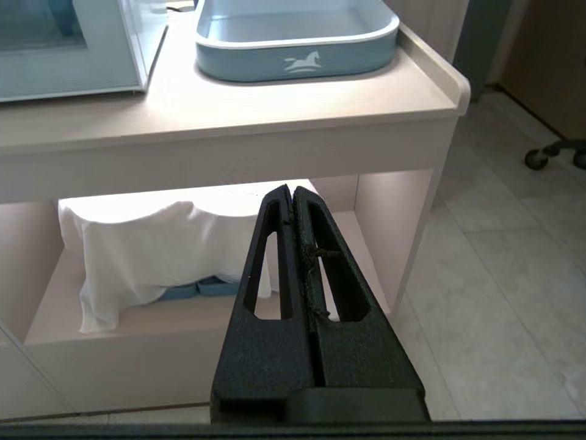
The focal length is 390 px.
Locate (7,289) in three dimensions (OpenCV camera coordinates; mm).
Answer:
(-596, 146, 775)

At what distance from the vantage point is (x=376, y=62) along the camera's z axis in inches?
25.18

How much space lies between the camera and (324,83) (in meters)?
0.611

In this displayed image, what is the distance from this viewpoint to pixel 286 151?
0.562 meters

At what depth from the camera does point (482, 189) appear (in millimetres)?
1787

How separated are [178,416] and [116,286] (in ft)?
1.544

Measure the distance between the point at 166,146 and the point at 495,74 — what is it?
8.177ft

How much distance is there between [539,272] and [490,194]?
408 mm

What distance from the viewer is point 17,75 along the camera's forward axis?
53.4 cm

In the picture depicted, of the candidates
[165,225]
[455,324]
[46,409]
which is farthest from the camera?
[455,324]

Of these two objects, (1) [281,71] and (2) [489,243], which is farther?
(2) [489,243]

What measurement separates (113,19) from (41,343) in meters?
0.690

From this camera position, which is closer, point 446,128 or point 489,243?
point 446,128

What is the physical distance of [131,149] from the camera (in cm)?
52.3

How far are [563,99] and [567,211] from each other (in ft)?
2.278

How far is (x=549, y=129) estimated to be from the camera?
7.002 feet

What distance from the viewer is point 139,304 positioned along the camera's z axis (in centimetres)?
86.7

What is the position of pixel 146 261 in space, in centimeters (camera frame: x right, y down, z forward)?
(-30.7, 8.6, 80.4)

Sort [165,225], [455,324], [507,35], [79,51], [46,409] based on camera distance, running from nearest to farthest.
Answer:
[79,51] → [165,225] → [46,409] → [455,324] → [507,35]

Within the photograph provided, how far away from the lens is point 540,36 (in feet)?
6.995

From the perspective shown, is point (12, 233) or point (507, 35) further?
point (507, 35)

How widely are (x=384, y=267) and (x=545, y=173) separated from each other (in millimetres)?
1355

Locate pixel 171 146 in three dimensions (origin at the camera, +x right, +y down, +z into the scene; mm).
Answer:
(-167, -99, 530)
